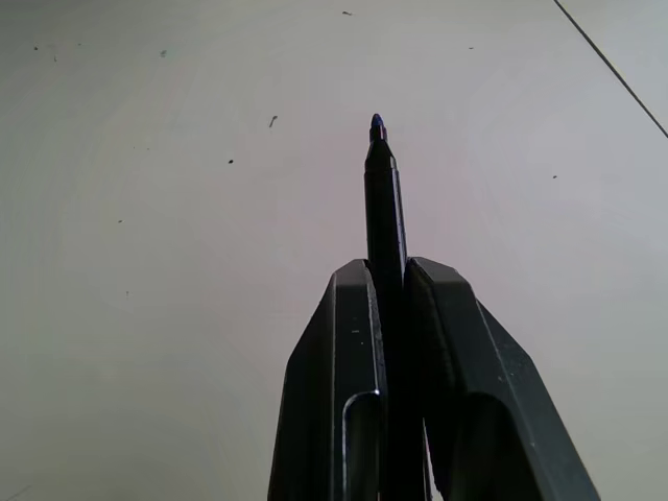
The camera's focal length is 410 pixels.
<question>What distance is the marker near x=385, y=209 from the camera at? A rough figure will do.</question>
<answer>9 cm</answer>
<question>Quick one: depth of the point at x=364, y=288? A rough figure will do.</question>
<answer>8 cm</answer>
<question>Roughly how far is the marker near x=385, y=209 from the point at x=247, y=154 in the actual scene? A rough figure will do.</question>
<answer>11 cm</answer>
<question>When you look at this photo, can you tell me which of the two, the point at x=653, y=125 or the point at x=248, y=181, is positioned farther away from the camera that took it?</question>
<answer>the point at x=653, y=125</answer>
